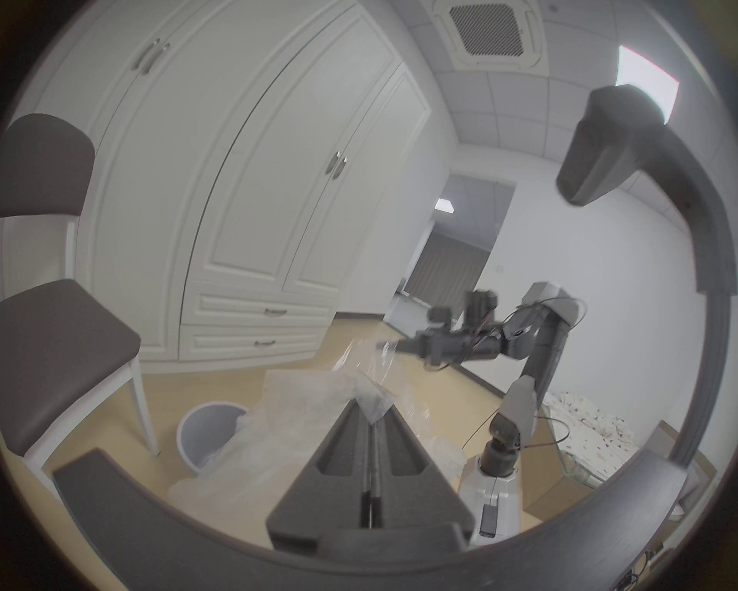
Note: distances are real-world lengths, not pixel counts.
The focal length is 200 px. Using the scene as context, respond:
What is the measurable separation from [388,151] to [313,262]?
0.701 meters

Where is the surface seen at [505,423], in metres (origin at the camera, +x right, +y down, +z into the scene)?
(0.285, 0.265, 0.320)

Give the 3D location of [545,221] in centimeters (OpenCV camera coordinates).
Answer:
(202.3, -85.5, 172.2)

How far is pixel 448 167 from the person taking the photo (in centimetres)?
243.6

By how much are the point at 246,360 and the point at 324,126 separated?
1092mm

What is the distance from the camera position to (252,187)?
0.566 m

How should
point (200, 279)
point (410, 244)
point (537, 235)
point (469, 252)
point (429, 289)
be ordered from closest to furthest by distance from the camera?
point (200, 279) < point (537, 235) < point (410, 244) < point (469, 252) < point (429, 289)

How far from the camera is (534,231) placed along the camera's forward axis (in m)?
1.806

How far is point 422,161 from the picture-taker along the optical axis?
1981 millimetres

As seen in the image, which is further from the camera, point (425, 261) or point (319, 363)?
point (425, 261)

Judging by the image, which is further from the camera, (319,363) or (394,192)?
(394,192)

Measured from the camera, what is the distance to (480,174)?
86.45 inches

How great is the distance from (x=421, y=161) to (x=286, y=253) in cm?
203.2

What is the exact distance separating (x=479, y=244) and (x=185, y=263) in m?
6.540

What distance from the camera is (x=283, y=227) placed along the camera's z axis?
0.727 meters

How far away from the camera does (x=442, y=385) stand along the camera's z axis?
1659 mm

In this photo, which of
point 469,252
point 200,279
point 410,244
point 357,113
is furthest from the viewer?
point 469,252

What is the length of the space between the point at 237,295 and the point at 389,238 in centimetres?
180.0

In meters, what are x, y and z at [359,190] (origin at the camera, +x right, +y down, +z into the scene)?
(-0.045, -0.518, 0.909)

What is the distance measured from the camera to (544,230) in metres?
1.737

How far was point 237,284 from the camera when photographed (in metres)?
0.684

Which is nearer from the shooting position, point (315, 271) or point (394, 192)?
point (315, 271)

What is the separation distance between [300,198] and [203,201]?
0.359 meters
